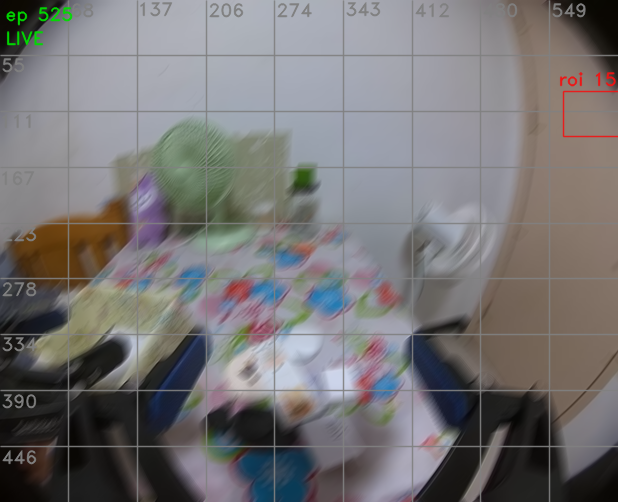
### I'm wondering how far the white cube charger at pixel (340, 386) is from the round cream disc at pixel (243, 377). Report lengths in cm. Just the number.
11.6

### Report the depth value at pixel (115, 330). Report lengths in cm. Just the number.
29.5

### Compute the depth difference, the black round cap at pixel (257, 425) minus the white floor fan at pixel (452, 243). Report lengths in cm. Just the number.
-45.4

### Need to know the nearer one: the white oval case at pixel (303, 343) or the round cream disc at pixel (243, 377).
round cream disc

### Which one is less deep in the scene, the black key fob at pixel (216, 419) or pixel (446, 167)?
black key fob at pixel (216, 419)

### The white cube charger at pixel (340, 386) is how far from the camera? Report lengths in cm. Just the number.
23.8

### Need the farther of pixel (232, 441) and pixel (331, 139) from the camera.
pixel (331, 139)

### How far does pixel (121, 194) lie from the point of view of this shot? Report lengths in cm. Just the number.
59.8

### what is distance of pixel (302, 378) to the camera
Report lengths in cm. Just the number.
23.8

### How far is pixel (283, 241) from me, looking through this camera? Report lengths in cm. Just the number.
61.7

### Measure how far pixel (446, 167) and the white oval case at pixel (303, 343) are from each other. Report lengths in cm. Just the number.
82.1

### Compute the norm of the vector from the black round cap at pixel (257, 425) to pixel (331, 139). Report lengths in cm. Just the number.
71.3

